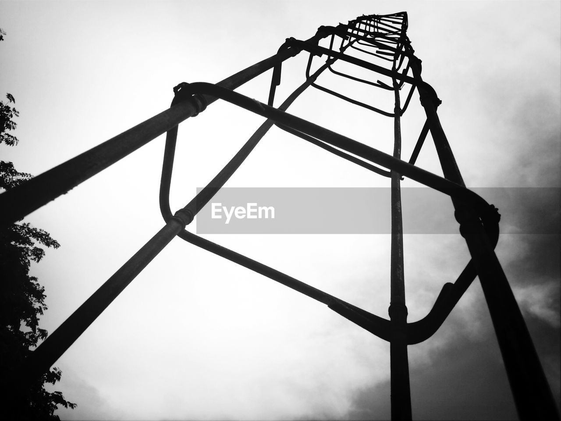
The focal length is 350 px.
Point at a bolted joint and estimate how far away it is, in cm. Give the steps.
Pixel: (190, 96)
Endpoints: (173, 87), (206, 108)
Apparent span = √((206 − 173)² + (108 − 87)²) = 39 px
Real span ≈ 9.0 cm
Depth = focal length × real span ÷ apparent span = 350 × 9.0 ÷ 39 = 80.8 cm
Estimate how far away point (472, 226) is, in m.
0.680
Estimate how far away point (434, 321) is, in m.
0.865
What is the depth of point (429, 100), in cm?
112.2
